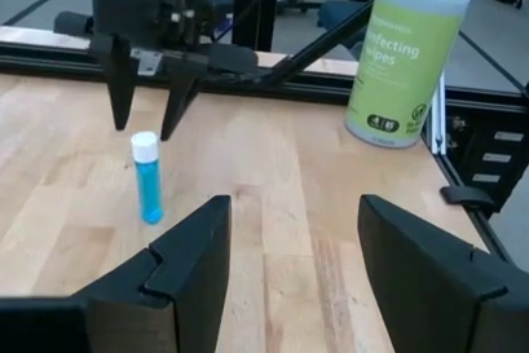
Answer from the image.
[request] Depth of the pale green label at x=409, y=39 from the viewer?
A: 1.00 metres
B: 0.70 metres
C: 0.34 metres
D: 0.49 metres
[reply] D: 0.49 metres
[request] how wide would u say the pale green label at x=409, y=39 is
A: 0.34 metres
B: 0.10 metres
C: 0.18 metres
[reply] B: 0.10 metres
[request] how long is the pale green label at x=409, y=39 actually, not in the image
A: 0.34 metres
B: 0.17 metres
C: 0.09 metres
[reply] B: 0.17 metres
